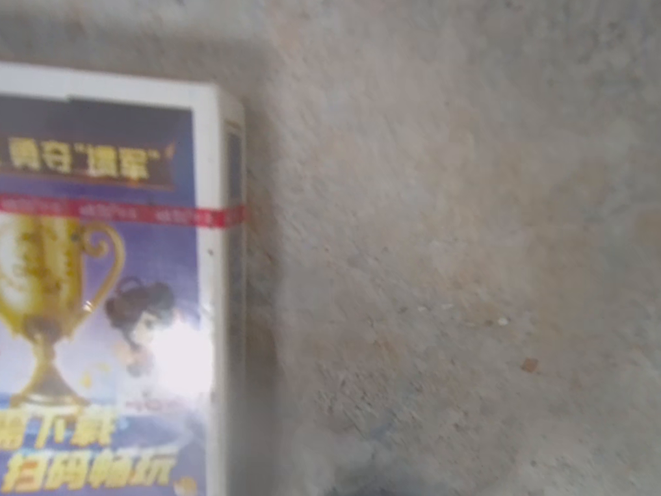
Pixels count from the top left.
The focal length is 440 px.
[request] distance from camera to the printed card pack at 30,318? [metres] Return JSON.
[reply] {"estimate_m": 0.083}
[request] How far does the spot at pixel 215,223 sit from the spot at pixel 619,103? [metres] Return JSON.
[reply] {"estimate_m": 0.081}
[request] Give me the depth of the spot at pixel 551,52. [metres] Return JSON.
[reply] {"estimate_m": 0.087}
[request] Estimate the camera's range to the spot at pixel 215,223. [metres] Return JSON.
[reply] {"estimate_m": 0.078}
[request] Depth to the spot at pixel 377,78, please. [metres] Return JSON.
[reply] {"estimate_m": 0.089}
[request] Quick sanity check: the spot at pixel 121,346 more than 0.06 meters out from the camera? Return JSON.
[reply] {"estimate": true}
